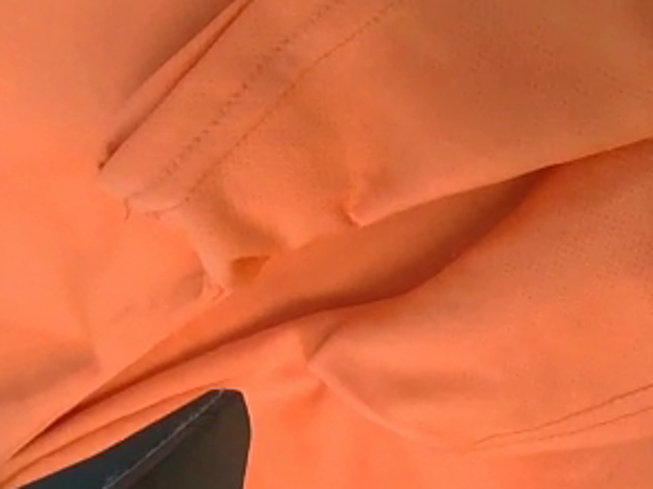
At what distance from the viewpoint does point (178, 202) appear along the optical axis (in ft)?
0.697

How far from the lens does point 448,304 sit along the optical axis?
207 mm

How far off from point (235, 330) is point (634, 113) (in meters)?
0.152

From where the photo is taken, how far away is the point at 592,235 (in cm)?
17.9

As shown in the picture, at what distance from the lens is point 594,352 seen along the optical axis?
0.193 metres

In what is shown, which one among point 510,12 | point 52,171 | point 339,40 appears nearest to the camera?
point 510,12

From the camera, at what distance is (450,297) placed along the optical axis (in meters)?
0.206

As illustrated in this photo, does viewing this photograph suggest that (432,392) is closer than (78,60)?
Yes

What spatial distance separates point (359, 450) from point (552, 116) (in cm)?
14.9

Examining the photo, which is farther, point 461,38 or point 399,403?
point 399,403

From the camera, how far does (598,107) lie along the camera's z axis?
157mm

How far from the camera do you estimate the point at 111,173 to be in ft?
0.699

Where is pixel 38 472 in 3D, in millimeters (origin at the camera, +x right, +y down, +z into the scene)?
(-113, 91, 359)

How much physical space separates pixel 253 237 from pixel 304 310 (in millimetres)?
43

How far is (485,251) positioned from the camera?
0.651ft

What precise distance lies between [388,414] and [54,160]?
0.399 feet

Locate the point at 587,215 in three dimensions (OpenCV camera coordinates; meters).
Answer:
(0.055, -0.006, 0.177)

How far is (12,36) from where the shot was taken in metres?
0.246

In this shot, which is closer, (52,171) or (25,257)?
(52,171)

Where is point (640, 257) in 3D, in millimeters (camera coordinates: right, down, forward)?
(66, 3, 176)

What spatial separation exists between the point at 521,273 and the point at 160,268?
0.119m

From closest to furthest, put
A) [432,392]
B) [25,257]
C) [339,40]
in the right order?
[339,40]
[432,392]
[25,257]

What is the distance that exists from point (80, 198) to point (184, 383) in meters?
0.066
